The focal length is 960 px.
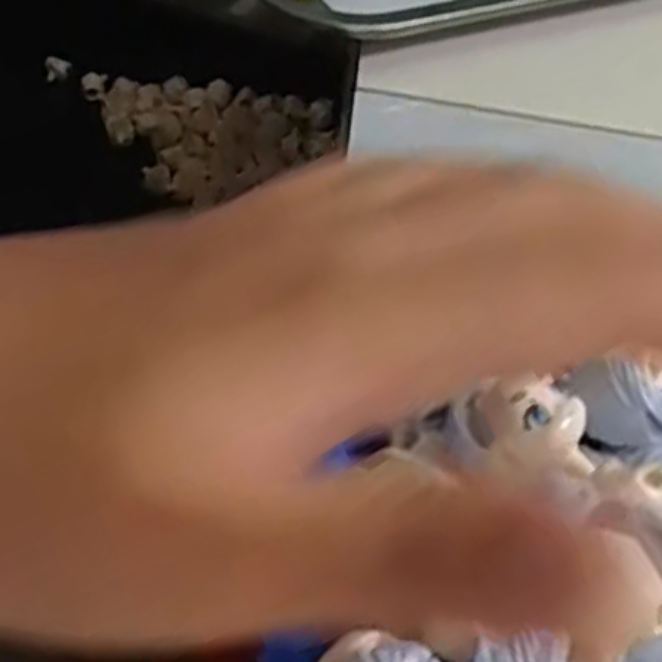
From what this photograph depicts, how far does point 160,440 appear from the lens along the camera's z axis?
121mm

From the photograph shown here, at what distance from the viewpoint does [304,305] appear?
0.428 feet

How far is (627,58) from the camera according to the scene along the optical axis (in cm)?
42.1

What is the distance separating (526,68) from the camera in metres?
0.40

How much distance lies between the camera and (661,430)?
0.21m

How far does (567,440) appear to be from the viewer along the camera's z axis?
0.653 ft

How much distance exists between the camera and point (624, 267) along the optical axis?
0.14 meters

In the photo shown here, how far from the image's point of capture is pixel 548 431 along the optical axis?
0.20 metres
